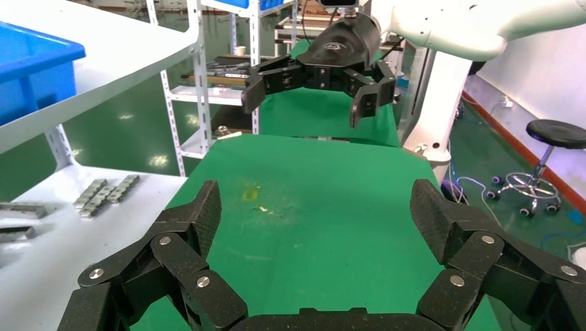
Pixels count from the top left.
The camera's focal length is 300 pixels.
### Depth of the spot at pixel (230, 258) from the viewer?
50.1 centimeters.

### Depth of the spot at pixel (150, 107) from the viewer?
299.0 centimeters.

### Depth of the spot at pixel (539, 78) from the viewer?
254.1 centimeters.

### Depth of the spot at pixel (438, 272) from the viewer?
49.8 centimeters.

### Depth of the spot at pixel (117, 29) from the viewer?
61.9 centimeters.

